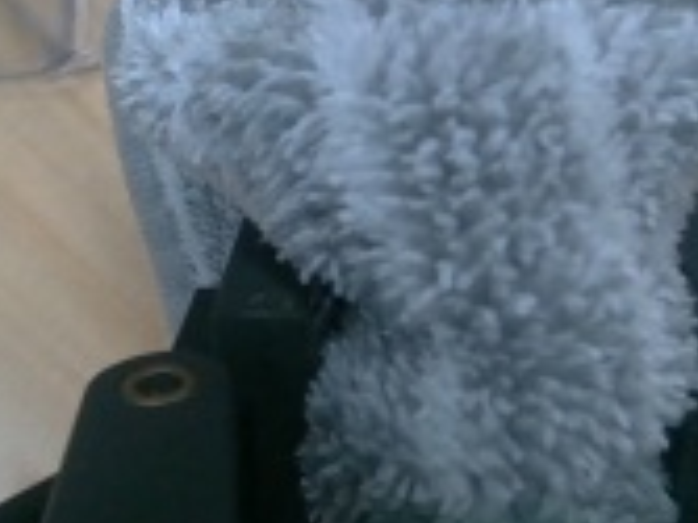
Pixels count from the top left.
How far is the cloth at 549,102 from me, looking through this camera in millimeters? 76mm
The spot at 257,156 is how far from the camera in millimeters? 83mm
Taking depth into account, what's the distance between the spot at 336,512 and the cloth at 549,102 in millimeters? 40mm
